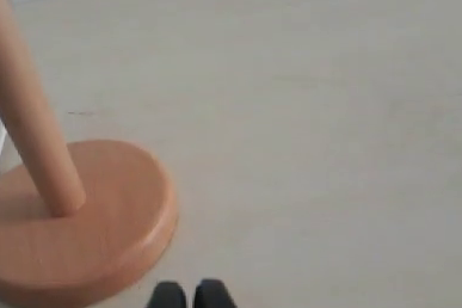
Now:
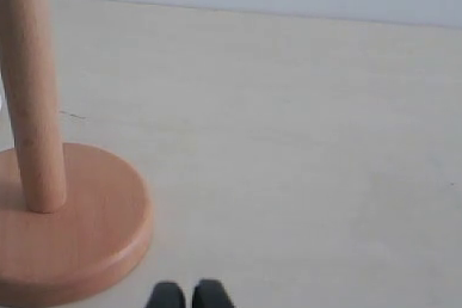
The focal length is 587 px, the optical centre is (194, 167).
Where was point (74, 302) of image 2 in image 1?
[115, 294]
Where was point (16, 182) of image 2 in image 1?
[34, 192]
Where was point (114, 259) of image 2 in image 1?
[143, 244]
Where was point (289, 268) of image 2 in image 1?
[320, 211]
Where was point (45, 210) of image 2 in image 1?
[67, 212]
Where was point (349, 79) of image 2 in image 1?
[348, 5]
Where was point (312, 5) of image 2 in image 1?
out of view
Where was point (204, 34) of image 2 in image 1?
out of view
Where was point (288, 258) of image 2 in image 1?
[317, 202]
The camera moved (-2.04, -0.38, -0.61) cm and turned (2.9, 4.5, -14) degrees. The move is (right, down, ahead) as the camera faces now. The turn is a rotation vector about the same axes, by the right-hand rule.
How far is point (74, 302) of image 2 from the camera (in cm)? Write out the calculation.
In image 1: (115, 294)
Lens distortion: small
Corrected for the turn = (115, 294) rotated by (-2.9, -4.5, 14) degrees = (34, 298)
Parallax in x = 34 - 74 = -40 px
Pixels from centre = 34 - 194 = -160 px
Depth = (focal length × move right - pixels from centre × move ahead) / parallax = (587 × (-2.04) - (-160) × (-0.61)) / (-40) = (-1197.48 - 97.6) / (-40) = -1295.08 / (-40) = 32.4 cm
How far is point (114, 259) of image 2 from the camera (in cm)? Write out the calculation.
In image 1: (143, 244)
Lens distortion: small
Corrected for the turn = (143, 244) rotated by (-2.9, -4.5, 14) degrees = (75, 255)
Parallax in x = 75 - 114 = -39 px
Pixels from centre = 75 - 194 = -119 px
Depth = (focal length × move right - pixels from centre × move ahead) / parallax = (587 × (-2.04) - (-119) × (-0.61)) / (-39) = (-1197.48 - 72.59) / (-39) = -1270.07 / (-39) = 32.6 cm
